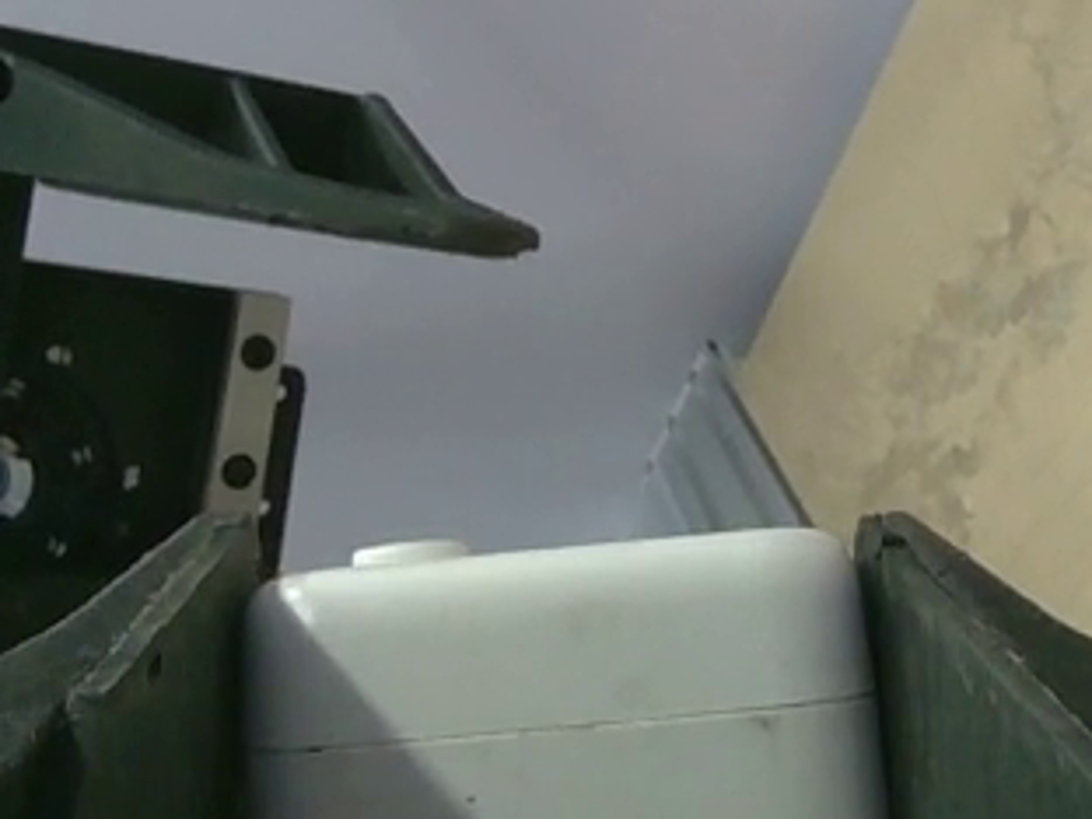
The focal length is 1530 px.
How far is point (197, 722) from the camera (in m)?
0.107
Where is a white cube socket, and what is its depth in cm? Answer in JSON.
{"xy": [565, 726], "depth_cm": 11.6}
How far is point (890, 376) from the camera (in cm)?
64.9
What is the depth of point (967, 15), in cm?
69.2
